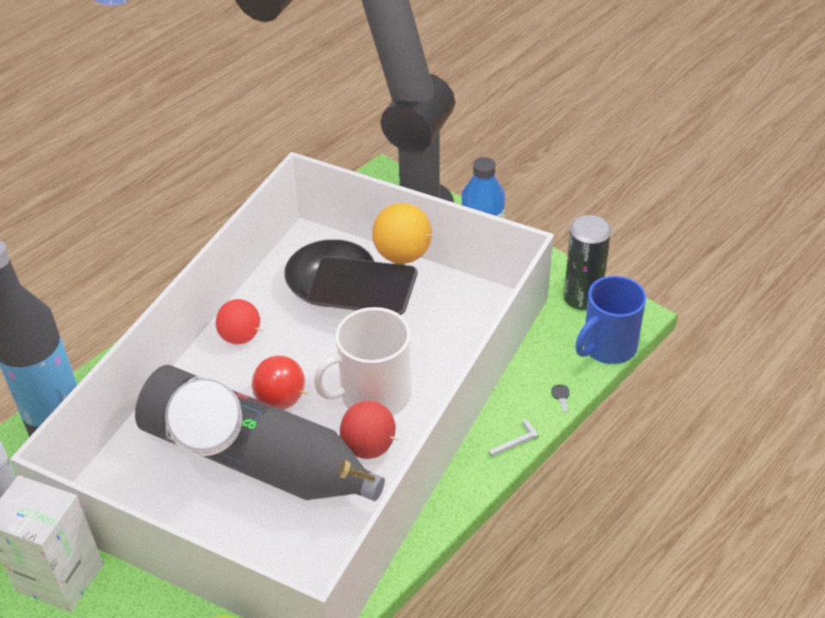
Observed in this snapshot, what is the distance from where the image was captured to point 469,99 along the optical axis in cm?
302.0

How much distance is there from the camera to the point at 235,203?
2.75 m

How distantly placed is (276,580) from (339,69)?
214.6cm

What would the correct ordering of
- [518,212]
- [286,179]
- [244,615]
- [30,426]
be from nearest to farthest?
[244,615], [30,426], [286,179], [518,212]

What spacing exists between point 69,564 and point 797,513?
137.6 cm

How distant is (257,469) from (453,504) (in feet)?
0.77

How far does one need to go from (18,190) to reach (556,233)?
1.28 meters

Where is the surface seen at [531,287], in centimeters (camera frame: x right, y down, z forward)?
(15.4, -2.8, 151.3)

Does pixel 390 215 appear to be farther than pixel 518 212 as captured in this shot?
No

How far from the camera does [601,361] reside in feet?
5.03

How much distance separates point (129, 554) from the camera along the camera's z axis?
4.324 feet

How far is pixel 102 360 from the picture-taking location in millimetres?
1394

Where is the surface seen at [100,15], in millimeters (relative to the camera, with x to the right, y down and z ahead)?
(-889, -837, 3337)

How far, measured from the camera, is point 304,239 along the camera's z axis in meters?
1.71

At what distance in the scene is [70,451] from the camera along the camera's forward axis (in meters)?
1.39

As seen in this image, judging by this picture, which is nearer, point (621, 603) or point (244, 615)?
point (244, 615)

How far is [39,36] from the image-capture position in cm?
326.6
